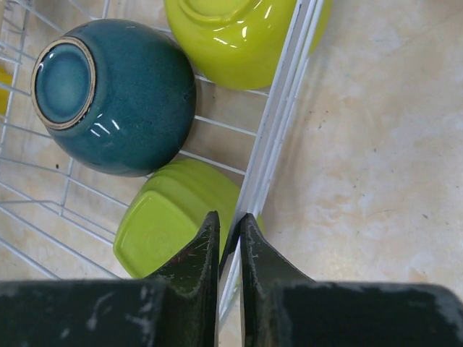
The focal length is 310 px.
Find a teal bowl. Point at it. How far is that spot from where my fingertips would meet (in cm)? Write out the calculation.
Where the fingertips would meet: pixel (232, 218), depth ≈ 14.9 cm
Teal bowl: pixel (113, 83), depth ≈ 19.5 cm
Forward = object depth − fingertip depth = 19.5 − 14.9 = 4.6 cm
Right of the fingertips ≈ -7.6 cm
Down from the fingertips ≈ -7.8 cm
Distance = √(forward² + right² + down²) = √(4.6² + (-7.6)² + (-7.8)²) = 11.8 cm
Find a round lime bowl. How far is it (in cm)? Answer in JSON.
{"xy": [228, 32], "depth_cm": 17.7}
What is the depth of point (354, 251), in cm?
22.3
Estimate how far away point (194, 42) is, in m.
0.19
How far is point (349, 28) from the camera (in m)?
0.22
